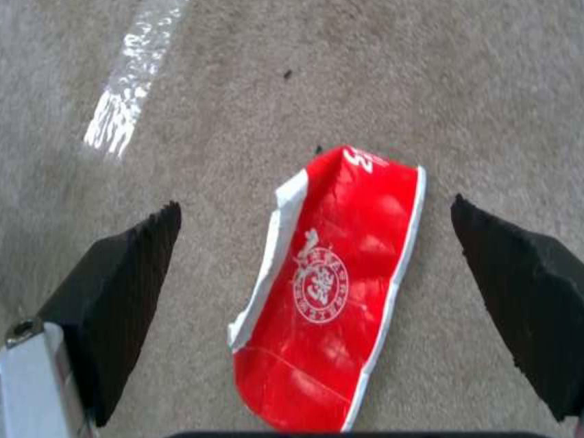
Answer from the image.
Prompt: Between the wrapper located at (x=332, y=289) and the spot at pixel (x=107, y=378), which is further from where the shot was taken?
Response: The wrapper located at (x=332, y=289)

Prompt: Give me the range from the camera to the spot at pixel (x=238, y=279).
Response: 27.3 cm

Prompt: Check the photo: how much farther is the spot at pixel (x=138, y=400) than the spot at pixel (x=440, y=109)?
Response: 5.3 cm

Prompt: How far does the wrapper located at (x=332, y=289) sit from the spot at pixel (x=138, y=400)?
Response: 19.0 cm

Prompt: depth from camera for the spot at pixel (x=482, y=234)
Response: 10.6 cm

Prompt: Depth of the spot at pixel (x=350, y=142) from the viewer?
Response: 25.4 cm

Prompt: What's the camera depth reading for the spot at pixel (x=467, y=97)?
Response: 23.3 cm

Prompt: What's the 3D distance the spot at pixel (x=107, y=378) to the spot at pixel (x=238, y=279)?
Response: 19.5 cm

